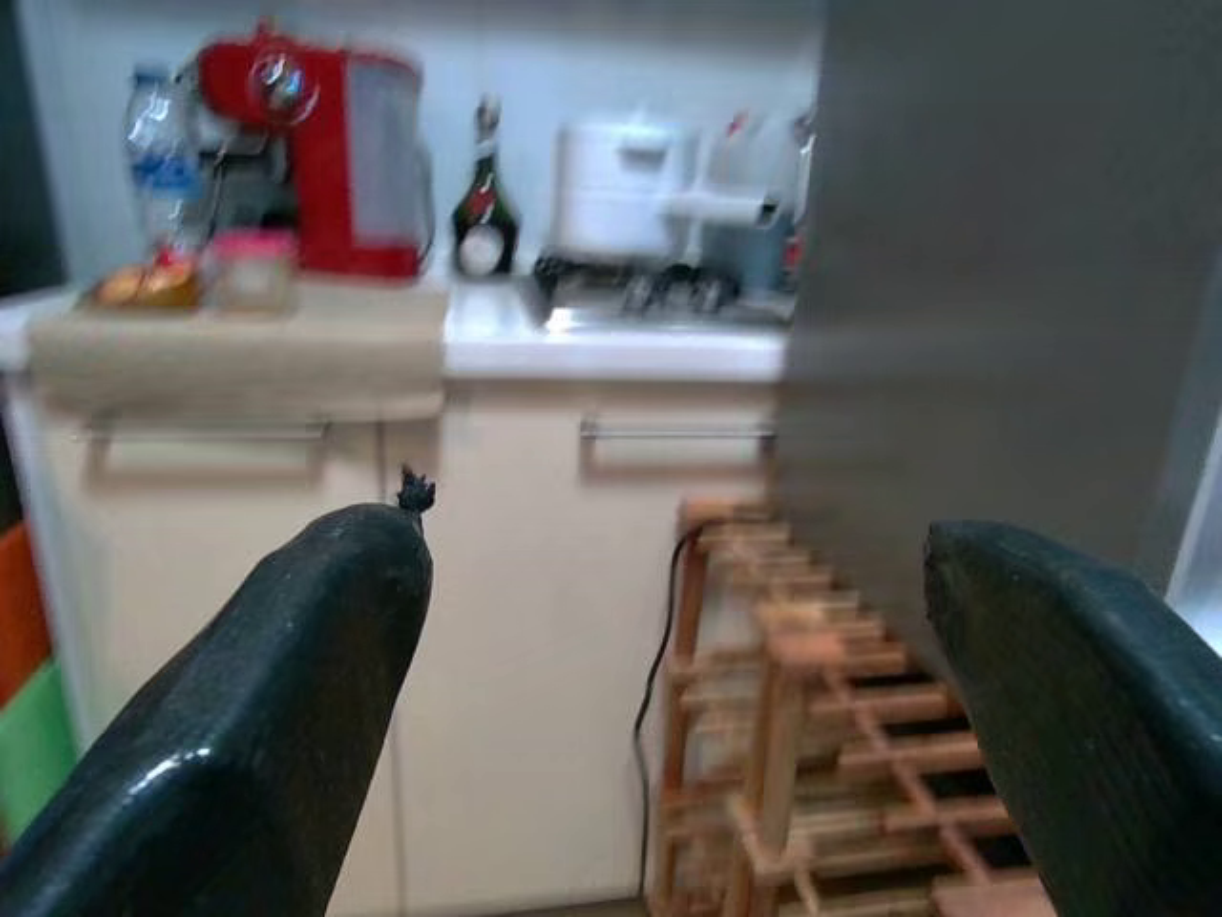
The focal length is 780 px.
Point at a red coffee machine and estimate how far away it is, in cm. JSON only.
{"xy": [340, 104], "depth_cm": 88.8}
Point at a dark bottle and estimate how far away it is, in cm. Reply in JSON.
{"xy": [485, 220], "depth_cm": 105.2}
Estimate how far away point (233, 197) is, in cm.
95.4
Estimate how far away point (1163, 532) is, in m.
0.346
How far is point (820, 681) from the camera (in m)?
0.521
